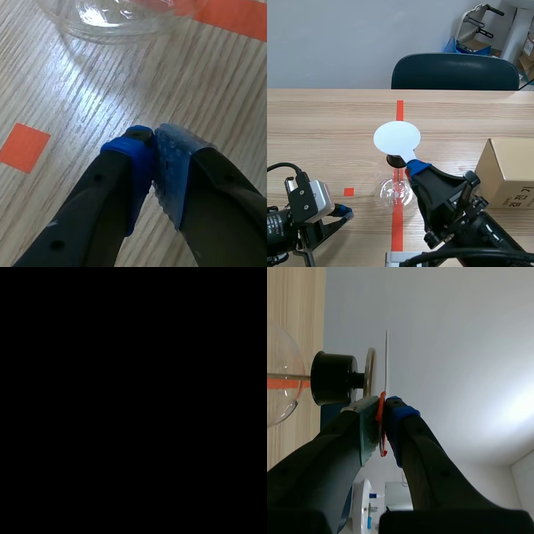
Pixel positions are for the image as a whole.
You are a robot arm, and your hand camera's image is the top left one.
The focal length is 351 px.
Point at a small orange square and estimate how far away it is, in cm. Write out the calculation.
Position in the image: (22, 146)
Opposite edges: (13, 167), (33, 129)
Size in pixels = sqrt((33 - 13)^2 + (167 - 129)^2) = 43 px
Physical size ≈ 2.0 cm
Depth = focal length * physical size / size in pixels = 351 * 2.0 / 43 = 16.3 cm
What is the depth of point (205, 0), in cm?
16.6
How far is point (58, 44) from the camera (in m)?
0.18
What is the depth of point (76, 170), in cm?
14.9
